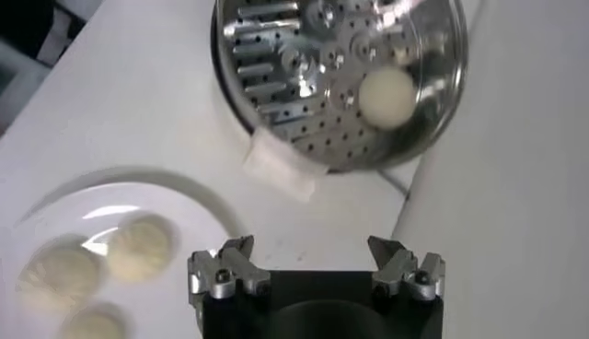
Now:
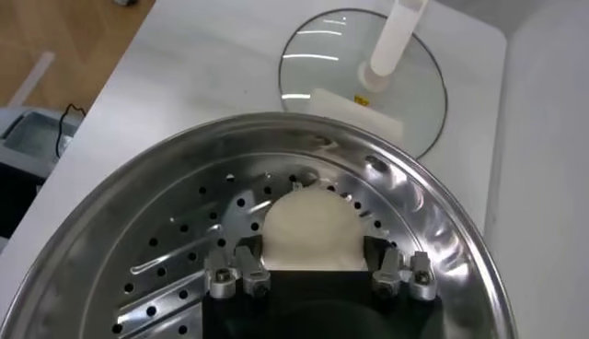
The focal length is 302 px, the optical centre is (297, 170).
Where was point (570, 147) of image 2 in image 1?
[516, 28]
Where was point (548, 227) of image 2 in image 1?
[489, 79]
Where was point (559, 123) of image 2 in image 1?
[514, 14]
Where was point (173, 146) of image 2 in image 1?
out of view
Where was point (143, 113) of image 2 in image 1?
out of view
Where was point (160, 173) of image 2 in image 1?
out of view
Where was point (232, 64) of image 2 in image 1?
out of view
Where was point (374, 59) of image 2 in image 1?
out of view
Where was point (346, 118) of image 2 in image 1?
out of view
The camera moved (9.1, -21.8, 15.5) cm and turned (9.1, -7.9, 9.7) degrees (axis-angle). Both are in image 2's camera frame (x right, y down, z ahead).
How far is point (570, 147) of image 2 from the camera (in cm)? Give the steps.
Match in image 1: (516, 28)
Lens distortion: small
Corrected for the turn = (516, 28) rotated by (-9.1, 7.9, -9.7) degrees = (542, 32)
Disparity in y = 32 - 147 = -115 px
Pixels from centre = 32 - 170 = -138 px
Depth = (focal length * move down - pixels from centre * move ahead) / disparity = (302 * (-21.8) - (-138) * 15.5) / (-115) = (-6583.6 - (-2139)) / (-115) = -4444.6 / (-115) = 38.6 cm
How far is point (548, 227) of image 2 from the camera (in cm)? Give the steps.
Match in image 1: (489, 79)
Lens distortion: small
Corrected for the turn = (489, 79) rotated by (-9.1, 7.9, -9.7) degrees = (527, 87)
Disparity in y = 87 - 227 = -140 px
Pixels from centre = 87 - 170 = -83 px
Depth = (focal length * move down - pixels from centre * move ahead) / disparity = (302 * (-21.8) - (-83) * 15.5) / (-140) = (-6583.6 - (-1286.5)) / (-140) = -5297.1 / (-140) = 37.8 cm
